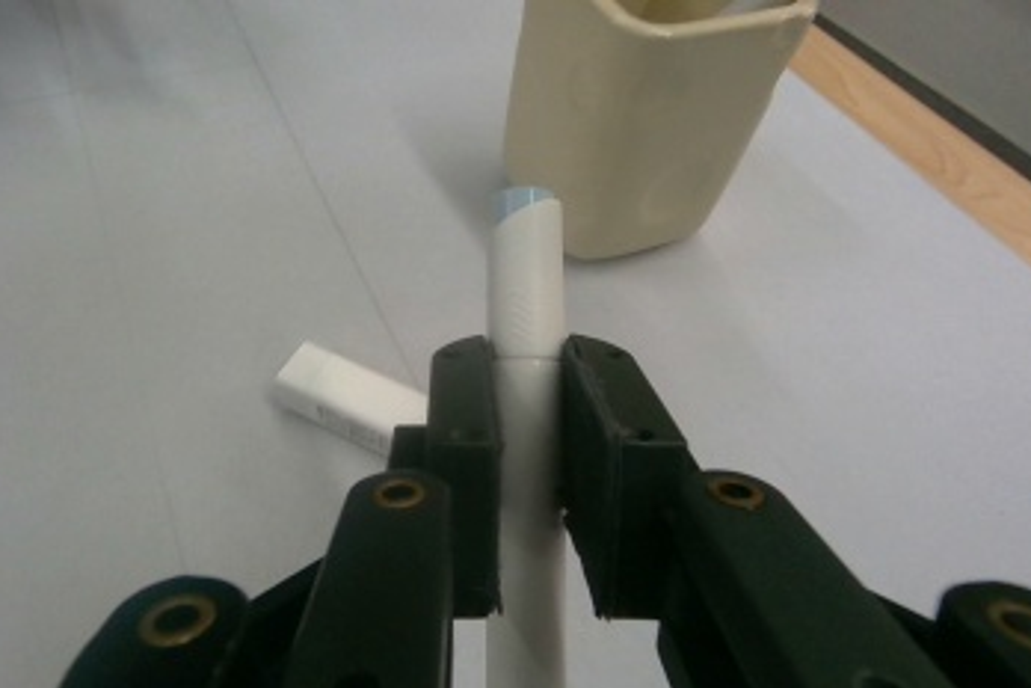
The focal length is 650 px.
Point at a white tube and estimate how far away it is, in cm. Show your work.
Pixel: (351, 398)
Opposite edges: (334, 432), (366, 368)
Size in pixels = sqrt((366 - 334)^2 + (432 - 368)^2) = 72 px
True size ≈ 2.4 cm
Distance from the camera = focal length * true size / size in pixels = 650 * 2.4 / 72 = 21.7 cm
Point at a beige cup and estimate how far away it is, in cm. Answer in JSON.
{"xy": [647, 75], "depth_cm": 20.2}
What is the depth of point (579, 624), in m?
0.20
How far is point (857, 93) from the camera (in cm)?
42.2
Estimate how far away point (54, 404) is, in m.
0.22
